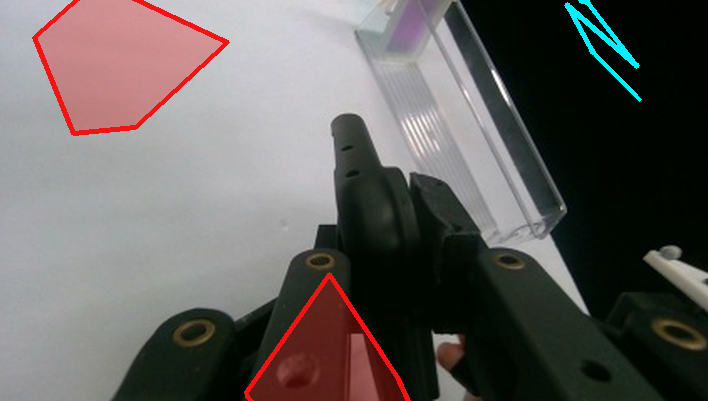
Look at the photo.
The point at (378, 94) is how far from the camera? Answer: 345 mm.
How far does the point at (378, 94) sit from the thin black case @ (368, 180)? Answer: 274 mm.
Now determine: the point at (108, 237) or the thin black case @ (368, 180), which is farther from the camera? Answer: The point at (108, 237).
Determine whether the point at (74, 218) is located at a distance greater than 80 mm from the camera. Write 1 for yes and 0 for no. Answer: 1
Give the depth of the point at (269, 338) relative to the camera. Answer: 54 mm.
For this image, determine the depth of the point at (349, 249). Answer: 85 mm.
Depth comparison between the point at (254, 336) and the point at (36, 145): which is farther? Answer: The point at (36, 145).
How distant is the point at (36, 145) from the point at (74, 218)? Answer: 37 mm.
